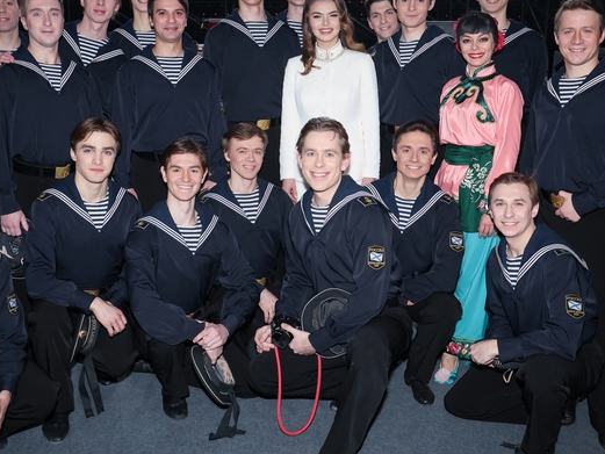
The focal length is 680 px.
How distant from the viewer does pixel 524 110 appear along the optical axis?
391 centimetres

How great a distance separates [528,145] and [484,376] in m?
1.05

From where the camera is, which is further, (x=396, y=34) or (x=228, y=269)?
(x=396, y=34)

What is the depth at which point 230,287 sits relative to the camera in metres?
3.15

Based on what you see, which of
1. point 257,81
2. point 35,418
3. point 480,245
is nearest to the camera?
point 35,418

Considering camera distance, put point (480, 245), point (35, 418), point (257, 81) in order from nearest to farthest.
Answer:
point (35, 418) → point (480, 245) → point (257, 81)

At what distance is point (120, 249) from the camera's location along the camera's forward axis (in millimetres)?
3137

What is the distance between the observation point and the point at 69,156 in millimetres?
3369

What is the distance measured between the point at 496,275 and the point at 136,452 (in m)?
1.64

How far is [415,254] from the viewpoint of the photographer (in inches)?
129

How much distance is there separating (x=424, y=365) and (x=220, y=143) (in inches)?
60.3

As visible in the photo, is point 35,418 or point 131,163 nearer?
point 35,418

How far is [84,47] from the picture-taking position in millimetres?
3875

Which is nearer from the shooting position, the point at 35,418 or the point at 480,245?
the point at 35,418

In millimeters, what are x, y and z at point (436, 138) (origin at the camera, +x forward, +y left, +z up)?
(3328, -643, 426)

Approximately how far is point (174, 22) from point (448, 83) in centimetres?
140

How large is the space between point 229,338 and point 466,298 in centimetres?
111

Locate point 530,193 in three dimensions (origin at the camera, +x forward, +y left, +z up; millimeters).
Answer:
(2792, -915, 136)

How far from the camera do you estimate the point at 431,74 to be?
3580mm

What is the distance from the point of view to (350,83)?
11.4 feet

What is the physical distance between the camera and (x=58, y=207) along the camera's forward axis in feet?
9.93

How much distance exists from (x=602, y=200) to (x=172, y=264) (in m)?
1.82

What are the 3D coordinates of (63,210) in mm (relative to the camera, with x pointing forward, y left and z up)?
(3029, 1072, 73)
